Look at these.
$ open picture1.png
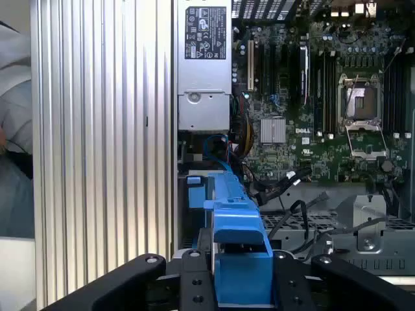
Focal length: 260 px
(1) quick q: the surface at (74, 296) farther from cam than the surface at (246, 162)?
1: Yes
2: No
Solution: 2
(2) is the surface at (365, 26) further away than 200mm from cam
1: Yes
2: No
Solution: 1
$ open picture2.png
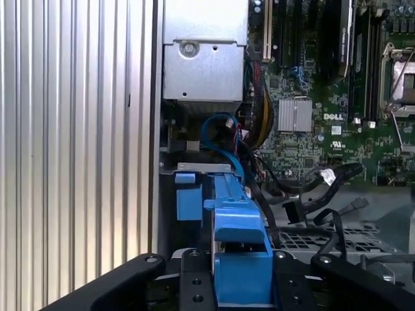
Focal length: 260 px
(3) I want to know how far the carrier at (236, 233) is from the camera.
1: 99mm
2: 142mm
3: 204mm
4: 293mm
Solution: 1
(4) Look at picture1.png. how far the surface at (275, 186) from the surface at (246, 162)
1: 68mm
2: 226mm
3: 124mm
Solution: 1
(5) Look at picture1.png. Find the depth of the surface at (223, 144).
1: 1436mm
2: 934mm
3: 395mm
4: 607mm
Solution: 3
